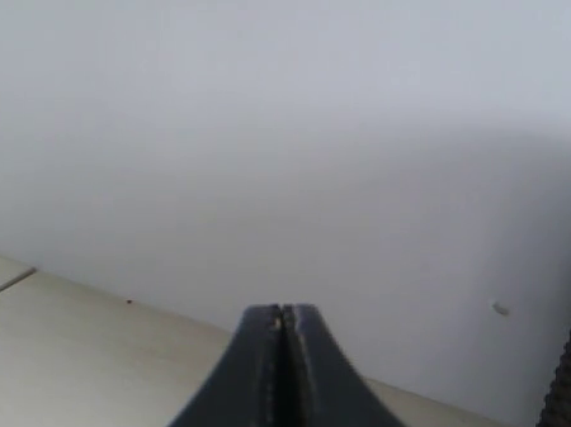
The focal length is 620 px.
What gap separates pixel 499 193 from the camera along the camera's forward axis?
634mm

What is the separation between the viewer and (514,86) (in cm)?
60.2

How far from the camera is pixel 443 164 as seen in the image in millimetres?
635

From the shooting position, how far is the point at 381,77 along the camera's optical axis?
62.0 centimetres

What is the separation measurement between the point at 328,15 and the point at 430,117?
5.66 inches

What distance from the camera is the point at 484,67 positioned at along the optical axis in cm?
60.2

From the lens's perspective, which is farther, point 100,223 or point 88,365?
point 100,223

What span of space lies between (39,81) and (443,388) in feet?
1.83

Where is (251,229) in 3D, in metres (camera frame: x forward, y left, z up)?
(0.691, 0.037, -0.018)

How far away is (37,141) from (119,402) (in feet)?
1.05

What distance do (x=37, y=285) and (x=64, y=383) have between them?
0.654 feet

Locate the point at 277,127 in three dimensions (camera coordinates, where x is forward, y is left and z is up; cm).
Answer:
(65.3, 0.9, 9.1)

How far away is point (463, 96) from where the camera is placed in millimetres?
612

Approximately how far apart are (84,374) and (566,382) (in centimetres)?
44.1

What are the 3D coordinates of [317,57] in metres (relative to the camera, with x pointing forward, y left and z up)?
(0.625, -0.033, 0.158)

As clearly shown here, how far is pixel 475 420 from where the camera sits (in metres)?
0.70

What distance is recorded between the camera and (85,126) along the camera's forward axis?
0.69 m

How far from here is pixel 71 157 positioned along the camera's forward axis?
70.3 cm

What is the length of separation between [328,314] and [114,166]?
291mm
